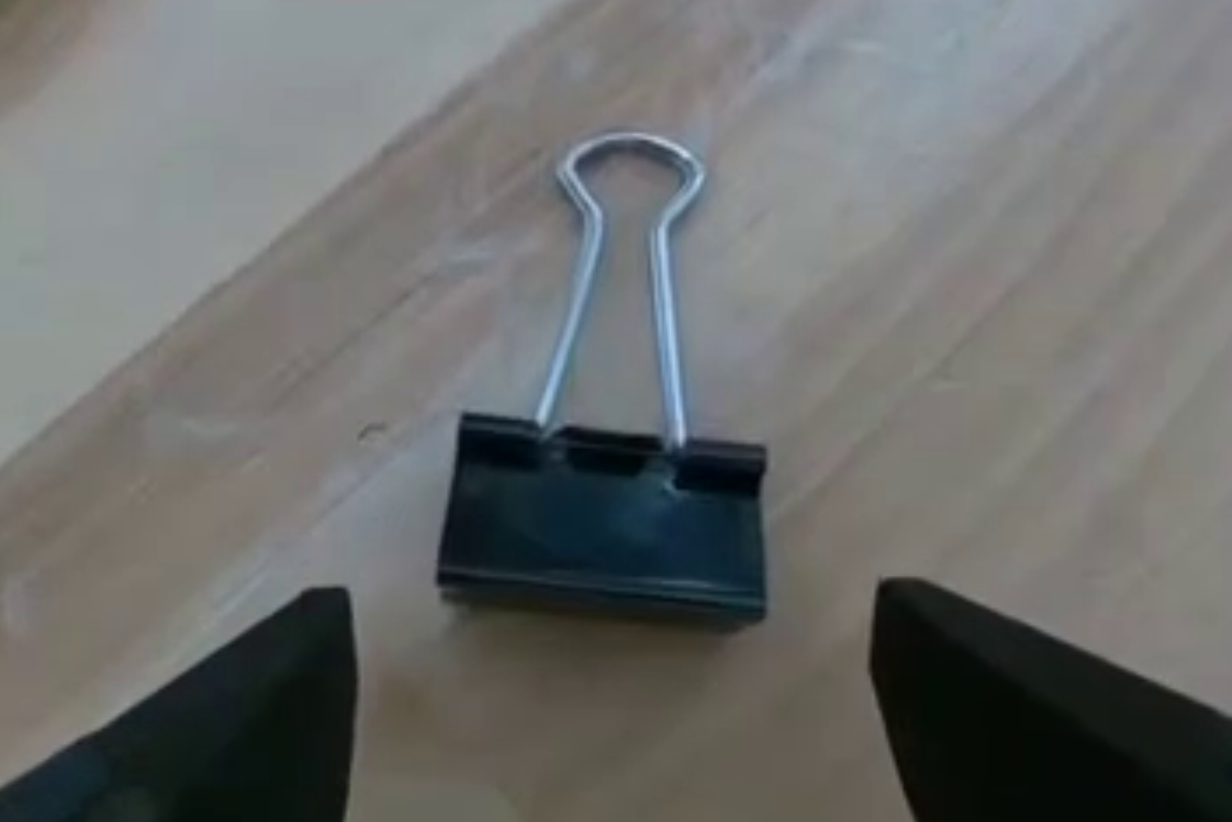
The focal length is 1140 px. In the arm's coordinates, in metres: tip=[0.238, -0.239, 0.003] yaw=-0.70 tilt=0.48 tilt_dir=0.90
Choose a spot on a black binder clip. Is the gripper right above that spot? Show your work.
Black binder clip: pixel (600, 515)
Where the gripper would land: (607, 617)
Offset right in the picture ≈ -0.001 m
Offset up in the picture ≈ 0.010 m
Picture right, in the arm's axes = (cos(yaw), sin(yaw)) = (cos(-0.70), sin(-0.70)) = (0.765, -0.644)
Picture up, in the arm's axes = (-sin(yaw), cos(yaw)) = (0.644, 0.765)
Move = offset right · picture right + offset up · picture up = -0.001 · (0.765, -0.644) + 0.010 · (0.644, 0.765) = (0.006, 0.008) m
Target = tip + move = (0.238, -0.239) + (0.006, 0.008) = (0.244, -0.231) m
Length of the move = √(0.006² + 0.008²) = 0.010 m
Lined up (within 0.02 m)? 0.010 < 0.02, so yes
